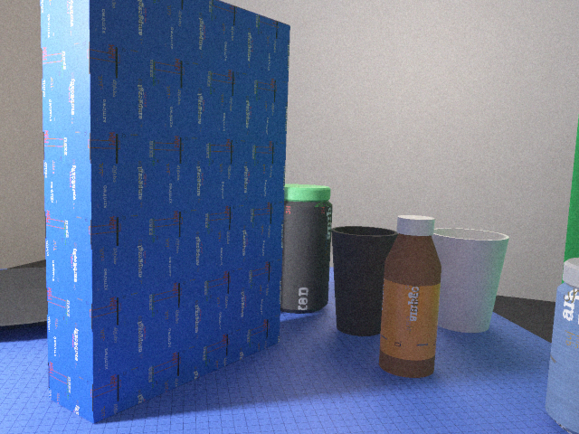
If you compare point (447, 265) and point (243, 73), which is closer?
point (243, 73)

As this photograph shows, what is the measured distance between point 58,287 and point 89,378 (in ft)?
0.207

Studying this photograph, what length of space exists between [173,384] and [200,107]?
20.6 centimetres

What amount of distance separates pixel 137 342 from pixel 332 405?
14.4 cm

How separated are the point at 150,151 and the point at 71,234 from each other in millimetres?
74

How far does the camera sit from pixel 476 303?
0.539m

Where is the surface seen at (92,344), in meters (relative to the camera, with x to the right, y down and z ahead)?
(-0.124, 0.080, 0.335)

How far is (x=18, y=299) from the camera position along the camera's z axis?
0.591 m

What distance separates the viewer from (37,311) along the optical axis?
0.553 meters

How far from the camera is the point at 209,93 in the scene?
39.4 cm

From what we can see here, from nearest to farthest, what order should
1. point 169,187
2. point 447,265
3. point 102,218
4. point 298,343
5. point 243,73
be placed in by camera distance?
point 102,218 < point 169,187 < point 243,73 < point 298,343 < point 447,265

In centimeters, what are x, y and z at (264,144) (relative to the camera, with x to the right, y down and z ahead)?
(-2.1, -6.2, 45.1)

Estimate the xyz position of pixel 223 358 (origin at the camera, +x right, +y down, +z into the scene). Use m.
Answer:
(-0.055, 0.116, 0.436)

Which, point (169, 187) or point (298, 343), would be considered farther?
point (298, 343)

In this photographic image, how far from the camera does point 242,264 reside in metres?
0.443

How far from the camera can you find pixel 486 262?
529 mm

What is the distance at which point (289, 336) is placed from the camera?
0.516 meters

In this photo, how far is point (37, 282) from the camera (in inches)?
25.59

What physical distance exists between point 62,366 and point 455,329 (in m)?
0.378

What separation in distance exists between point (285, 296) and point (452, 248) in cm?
18.5

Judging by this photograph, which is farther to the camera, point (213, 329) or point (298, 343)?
point (298, 343)

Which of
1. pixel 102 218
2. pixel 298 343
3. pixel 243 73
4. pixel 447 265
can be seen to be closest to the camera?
pixel 102 218

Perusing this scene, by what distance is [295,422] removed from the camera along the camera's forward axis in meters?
0.353
